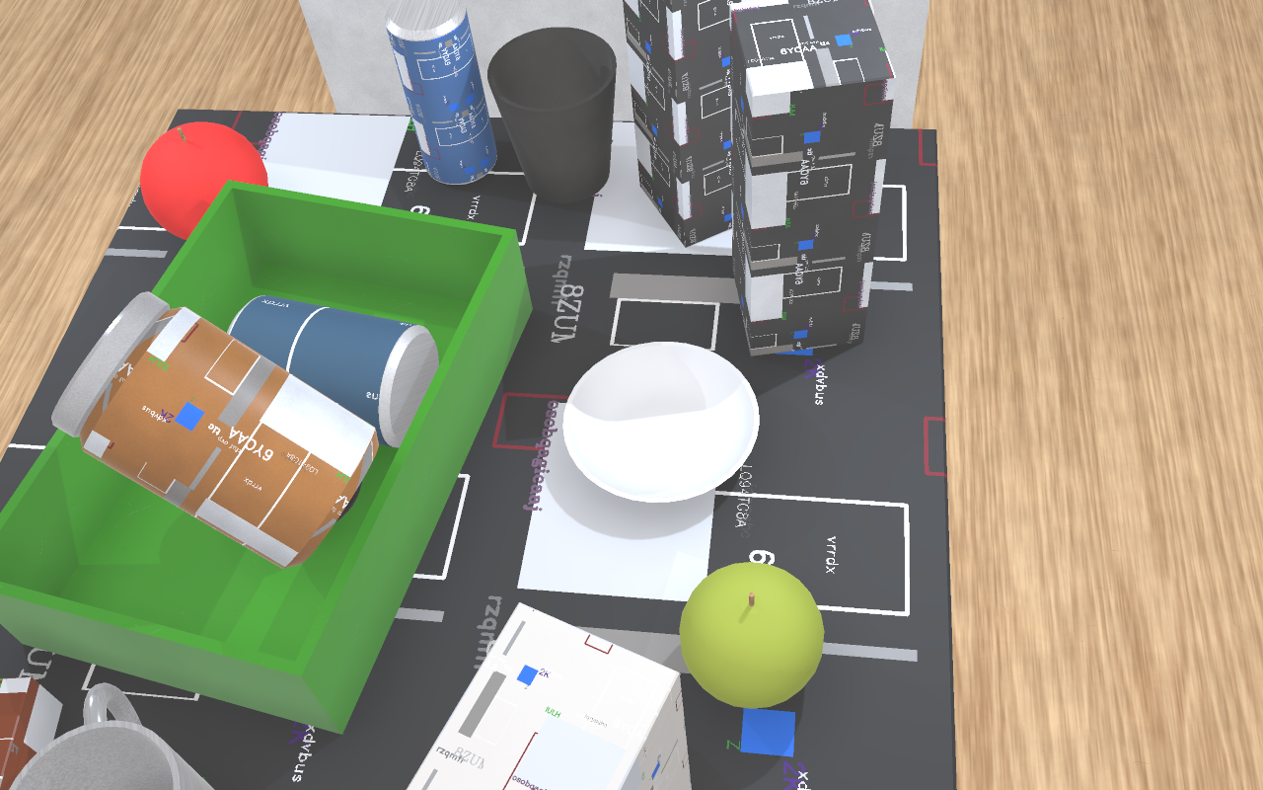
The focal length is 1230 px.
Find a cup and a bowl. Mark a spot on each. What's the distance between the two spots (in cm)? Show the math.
Cup: pixel (560, 135), depth ≈ 80.5 cm
Bowl: pixel (661, 422), depth ≈ 74.5 cm
Gap across the image ≈ 19.7 cm
Depth gap = 80.5 - 74.5 = 6.0 cm
Distance = √(gap across the image² + depth gap²) = √(19.7² + 6.0²) = 20.6 cm
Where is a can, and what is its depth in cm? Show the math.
Position in the image: (442, 88)
Edges: (406, 97), (481, 81)
Size in pixels = √((481 - 406)² + (97 - 81)²) = 77 px
Real size ≈ 5.1 cm
Distance = focal length · real size / size in pixels = 1230 · 5.1 / 77 = 81.5 cm
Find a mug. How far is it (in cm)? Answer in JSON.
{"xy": [109, 753], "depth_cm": 58.5}
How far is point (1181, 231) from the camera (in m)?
1.821
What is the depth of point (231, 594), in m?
0.698
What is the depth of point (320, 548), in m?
0.712
